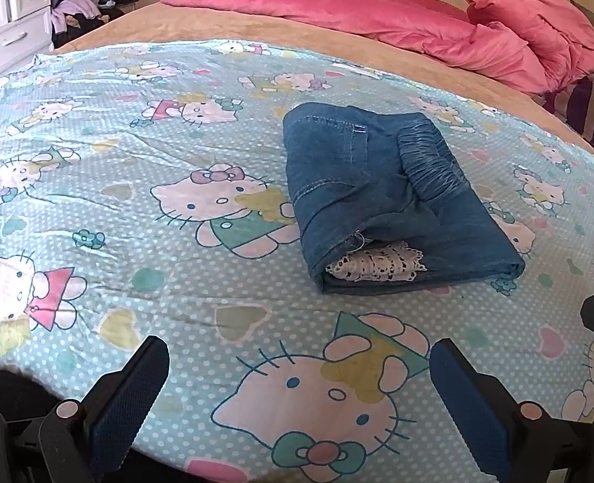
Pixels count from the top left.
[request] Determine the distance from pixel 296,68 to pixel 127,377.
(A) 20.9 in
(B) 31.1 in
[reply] (A) 20.9 in
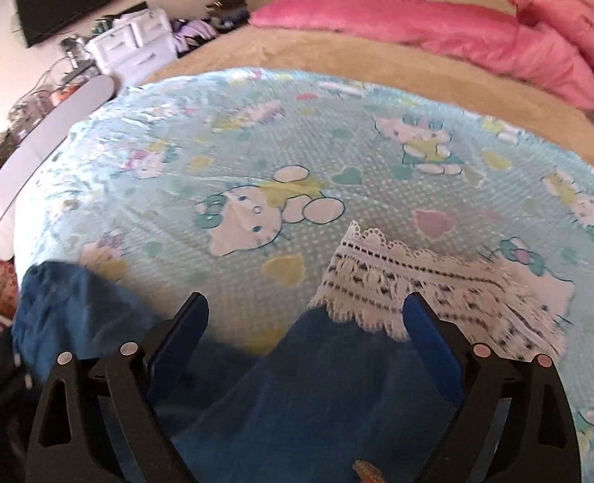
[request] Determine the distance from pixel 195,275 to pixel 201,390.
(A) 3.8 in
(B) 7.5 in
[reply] (A) 3.8 in
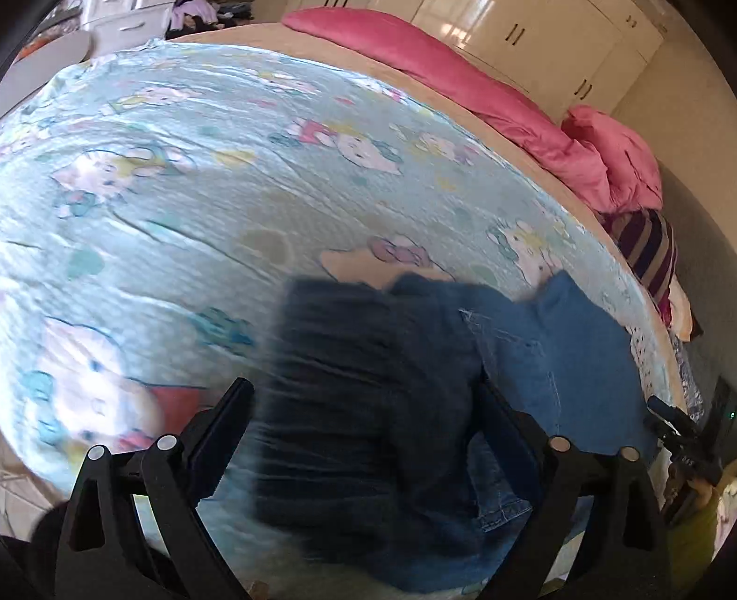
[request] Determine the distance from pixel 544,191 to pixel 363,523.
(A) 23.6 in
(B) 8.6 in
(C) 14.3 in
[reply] (A) 23.6 in
